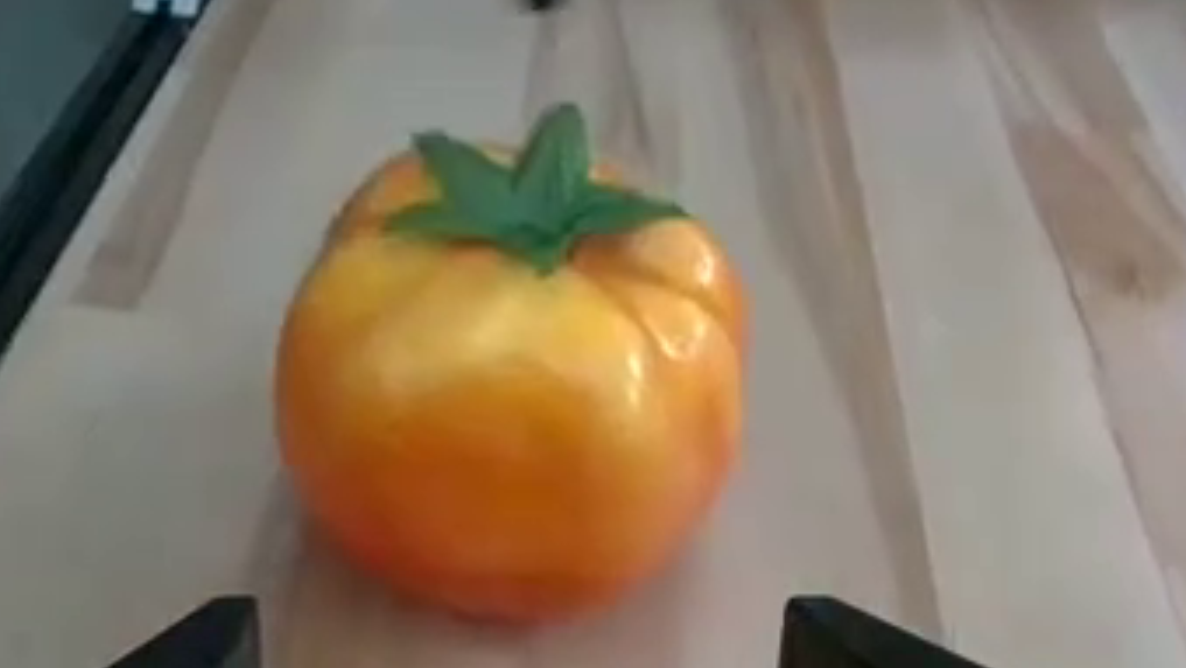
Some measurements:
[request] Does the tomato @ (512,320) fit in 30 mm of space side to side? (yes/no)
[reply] no
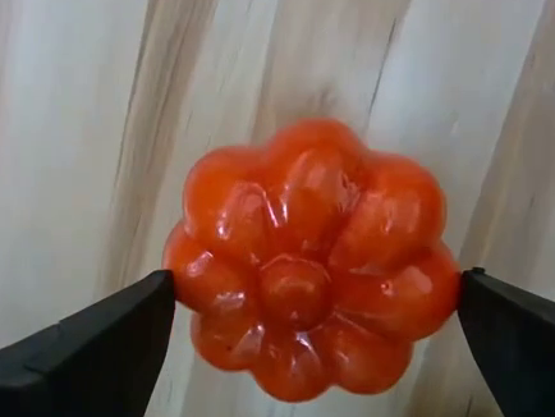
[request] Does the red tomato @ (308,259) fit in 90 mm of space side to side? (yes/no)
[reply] yes
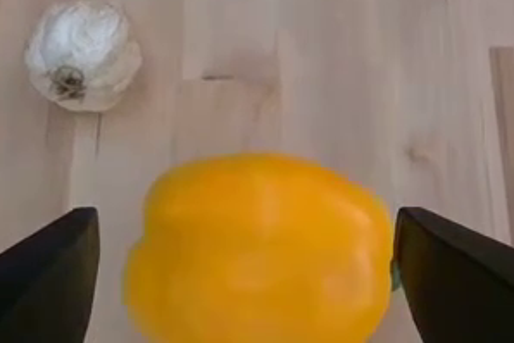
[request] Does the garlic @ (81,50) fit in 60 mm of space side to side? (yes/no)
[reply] yes
